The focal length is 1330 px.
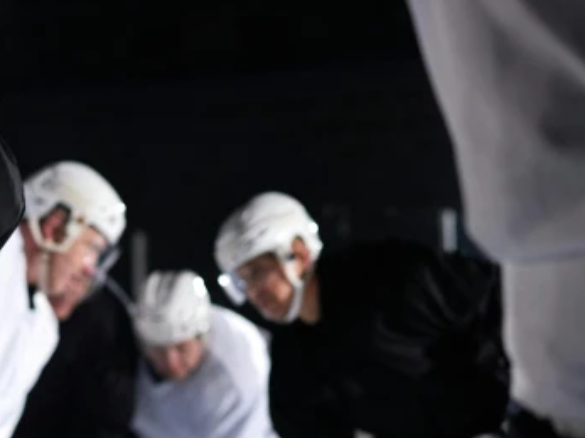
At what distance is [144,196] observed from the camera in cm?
757

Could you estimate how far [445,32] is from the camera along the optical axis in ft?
2.02

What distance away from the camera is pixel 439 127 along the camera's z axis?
23.8ft

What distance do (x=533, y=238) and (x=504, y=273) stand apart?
0.06 meters

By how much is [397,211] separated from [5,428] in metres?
3.69

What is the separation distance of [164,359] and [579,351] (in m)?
4.42

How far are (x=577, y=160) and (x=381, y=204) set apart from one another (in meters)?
6.66

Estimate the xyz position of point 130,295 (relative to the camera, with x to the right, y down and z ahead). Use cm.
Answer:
(-84, 40, 690)

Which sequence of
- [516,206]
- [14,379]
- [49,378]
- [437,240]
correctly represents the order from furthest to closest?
[437,240]
[49,378]
[14,379]
[516,206]

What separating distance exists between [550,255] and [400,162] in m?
6.71

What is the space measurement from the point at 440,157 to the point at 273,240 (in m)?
3.25

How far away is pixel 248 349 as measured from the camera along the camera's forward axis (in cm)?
516

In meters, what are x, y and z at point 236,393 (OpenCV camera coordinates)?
(-0.21, 0.66, 5.05)

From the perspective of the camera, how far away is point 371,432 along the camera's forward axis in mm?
3899

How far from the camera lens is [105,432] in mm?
4694

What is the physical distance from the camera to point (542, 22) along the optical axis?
578 millimetres

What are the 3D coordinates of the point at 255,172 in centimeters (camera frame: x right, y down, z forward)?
(-21, -26, 747)

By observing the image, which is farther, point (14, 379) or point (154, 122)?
point (154, 122)

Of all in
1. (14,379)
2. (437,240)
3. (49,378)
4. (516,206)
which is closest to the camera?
(516,206)

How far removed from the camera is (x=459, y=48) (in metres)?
0.60

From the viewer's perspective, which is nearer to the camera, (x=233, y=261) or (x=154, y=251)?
(x=233, y=261)

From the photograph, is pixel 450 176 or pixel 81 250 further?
pixel 450 176

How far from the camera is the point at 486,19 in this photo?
59cm
